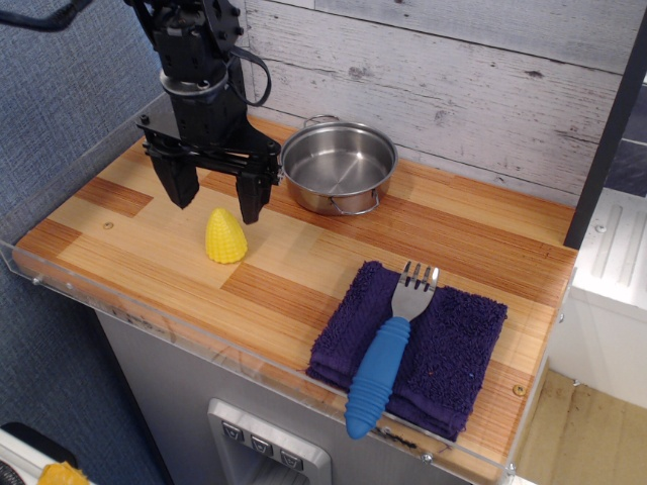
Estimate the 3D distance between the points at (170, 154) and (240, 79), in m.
0.07
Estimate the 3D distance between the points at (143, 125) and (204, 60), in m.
0.09
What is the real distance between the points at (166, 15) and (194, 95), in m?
0.05
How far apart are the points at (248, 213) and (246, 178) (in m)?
0.04
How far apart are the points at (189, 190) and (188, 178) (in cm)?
1.0
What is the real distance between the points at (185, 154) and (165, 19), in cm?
9.7
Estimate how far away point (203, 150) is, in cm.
39.4
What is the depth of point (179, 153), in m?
0.42
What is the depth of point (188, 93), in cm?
35.5
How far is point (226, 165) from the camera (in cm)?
40.9
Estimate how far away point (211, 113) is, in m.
0.37
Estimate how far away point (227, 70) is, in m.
0.38
